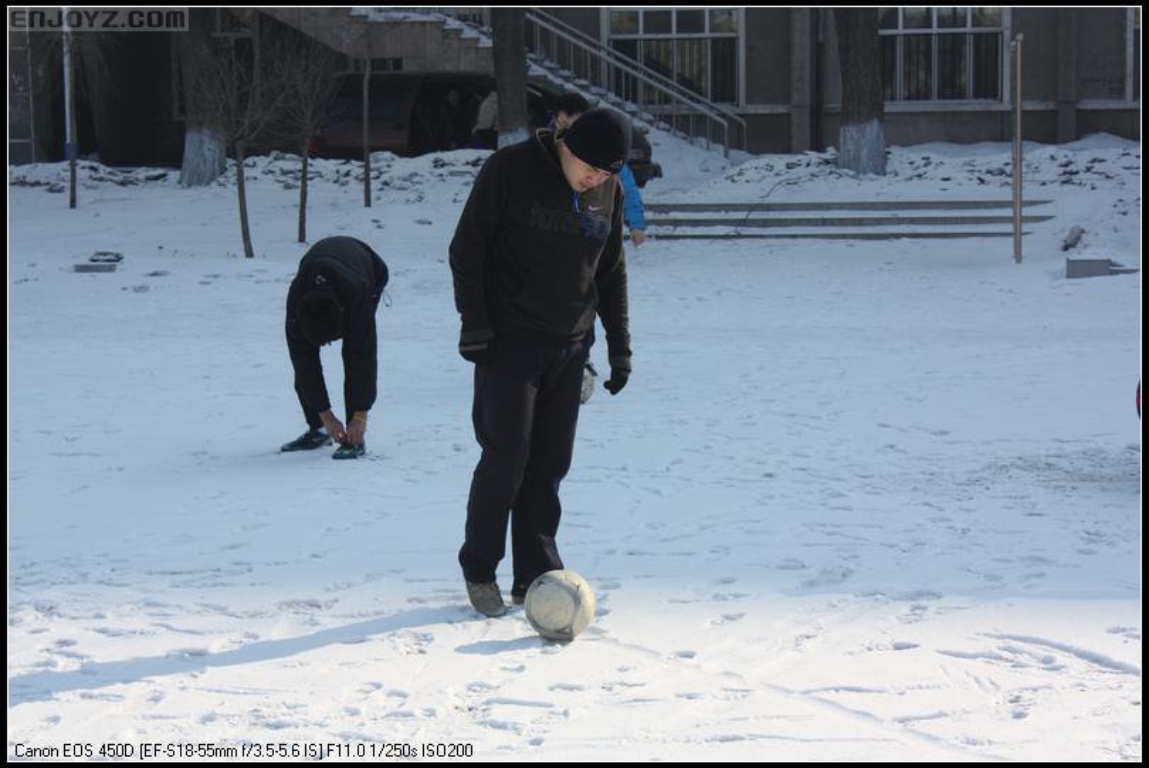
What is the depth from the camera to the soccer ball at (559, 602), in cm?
564.1
